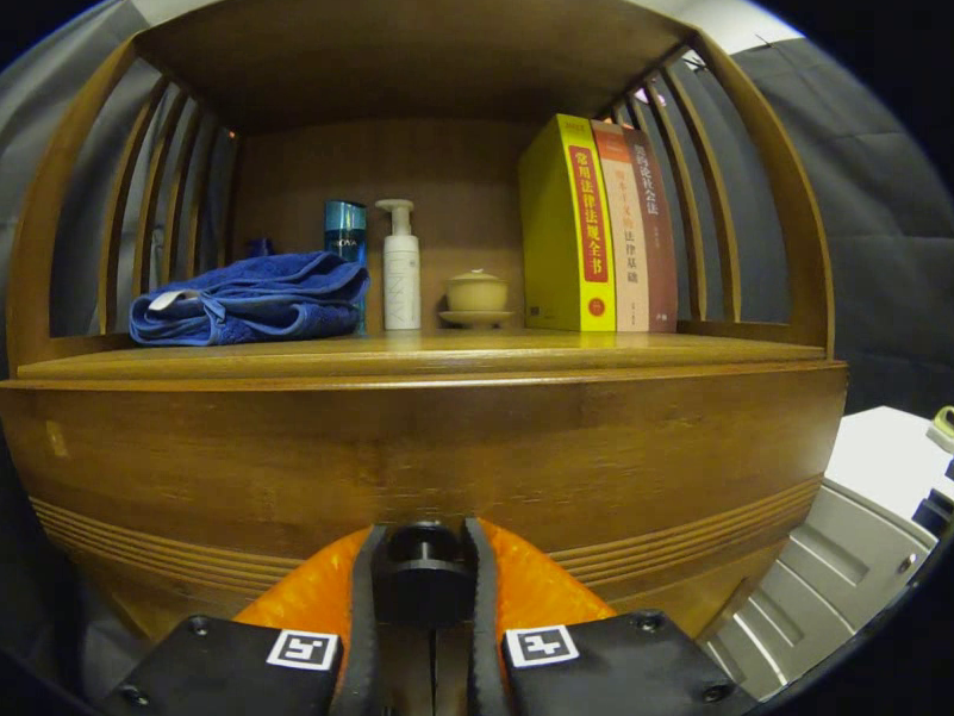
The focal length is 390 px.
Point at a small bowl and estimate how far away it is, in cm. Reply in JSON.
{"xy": [478, 290], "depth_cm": 44.0}
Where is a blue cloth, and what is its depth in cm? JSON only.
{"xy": [287, 296], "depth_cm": 25.5}
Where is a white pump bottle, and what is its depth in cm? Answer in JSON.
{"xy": [403, 260], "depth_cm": 45.5}
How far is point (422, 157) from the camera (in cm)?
48.0
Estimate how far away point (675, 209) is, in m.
0.334
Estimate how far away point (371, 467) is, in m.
0.144
